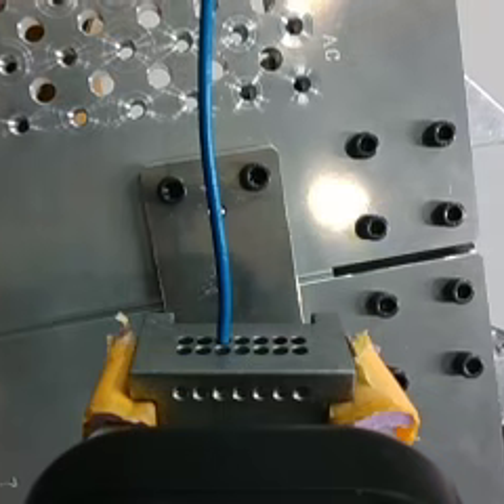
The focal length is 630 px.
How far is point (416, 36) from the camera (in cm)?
23.3
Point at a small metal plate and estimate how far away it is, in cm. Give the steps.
Pixel: (269, 379)
Edge pixels: (133, 370), (353, 370)
Size in pixels = 353 - 133 = 220 px
True size: about 4.2 cm
Depth = focal length * true size / size in pixels = 630 * 4.2 / 220 = 12.0 cm
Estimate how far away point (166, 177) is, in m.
0.22
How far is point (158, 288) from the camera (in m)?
0.23
